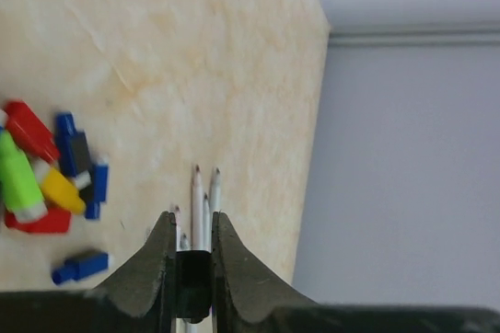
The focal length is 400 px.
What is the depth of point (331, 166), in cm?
77.0
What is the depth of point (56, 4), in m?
0.200
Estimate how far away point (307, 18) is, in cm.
58.9
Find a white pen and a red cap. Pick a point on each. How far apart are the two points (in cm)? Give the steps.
White pen: pixel (215, 196), depth ≈ 37.8 cm
Red cap: pixel (33, 138), depth ≈ 18.4 cm
Difference in the image plane ≈ 10.1 cm
Depth difference = 37.8 - 18.4 = 19.4 cm
Total distance = √(difference in the image plane² + depth difference²) = √(10.1² + 19.4²) = 21.9 cm
